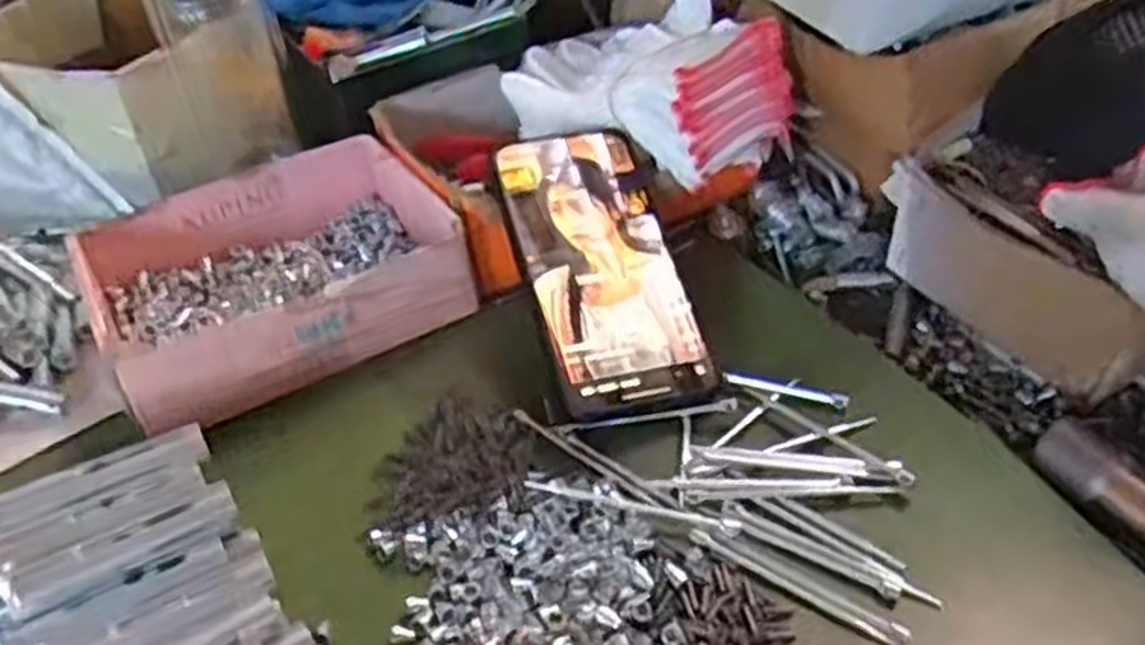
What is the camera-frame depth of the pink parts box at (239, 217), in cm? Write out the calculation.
Edge pixels: (97, 350), (454, 211)
True size parallel to the image plane ≈ 20.0 cm
Apparent size = √((454 − 97)² + (350 − 211)²) = 383 px
Focal length ≈ 980 px
Distance from the camera = focal length × true size / apparent size = 980 × 20.0 / 383 = 51.2 cm
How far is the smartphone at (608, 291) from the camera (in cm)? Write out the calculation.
Edge pixels: (561, 136), (644, 412)
True size parallel to the image plane ≈ 13.9 cm
Apparent size = √((644 − 561)² + (412 − 136)²) = 288 px
Distance from the camera = focal length × true size / apparent size = 980 × 13.9 / 288 = 47.3 cm
